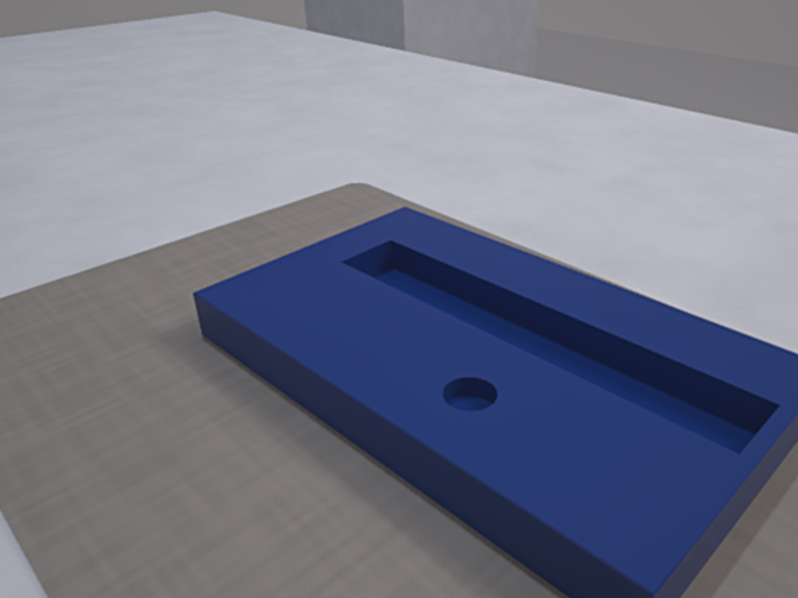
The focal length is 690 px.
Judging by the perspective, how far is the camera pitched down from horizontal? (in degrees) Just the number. 30
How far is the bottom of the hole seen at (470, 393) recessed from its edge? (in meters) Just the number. 0.008
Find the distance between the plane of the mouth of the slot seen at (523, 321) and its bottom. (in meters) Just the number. 0.015
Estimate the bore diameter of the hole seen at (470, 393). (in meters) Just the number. 0.019
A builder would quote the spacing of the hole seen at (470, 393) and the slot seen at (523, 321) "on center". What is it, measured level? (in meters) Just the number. 0.051
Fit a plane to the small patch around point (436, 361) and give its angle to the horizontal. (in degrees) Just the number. 0
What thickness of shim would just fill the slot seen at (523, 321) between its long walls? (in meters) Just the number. 0.032
